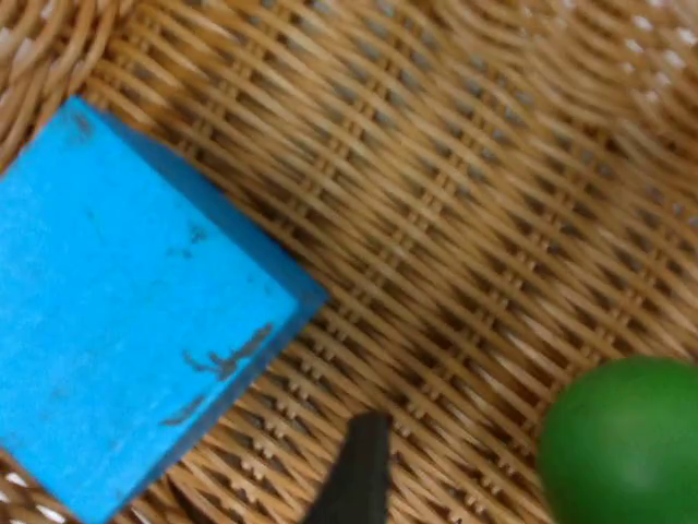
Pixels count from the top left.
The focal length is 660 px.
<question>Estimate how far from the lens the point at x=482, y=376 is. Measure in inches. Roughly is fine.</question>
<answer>Around 6 in.</answer>
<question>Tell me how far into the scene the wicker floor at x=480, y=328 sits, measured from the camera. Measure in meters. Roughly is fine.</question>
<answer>Approximately 0.16 m.</answer>
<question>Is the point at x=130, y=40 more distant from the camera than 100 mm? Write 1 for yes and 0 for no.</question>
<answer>1</answer>
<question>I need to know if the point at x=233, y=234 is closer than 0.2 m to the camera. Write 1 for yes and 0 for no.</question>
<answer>1</answer>
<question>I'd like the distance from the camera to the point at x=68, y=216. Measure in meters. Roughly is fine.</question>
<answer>Roughly 0.11 m from the viewpoint.</answer>
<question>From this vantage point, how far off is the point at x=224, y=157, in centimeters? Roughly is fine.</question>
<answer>Depth: 16 cm.</answer>
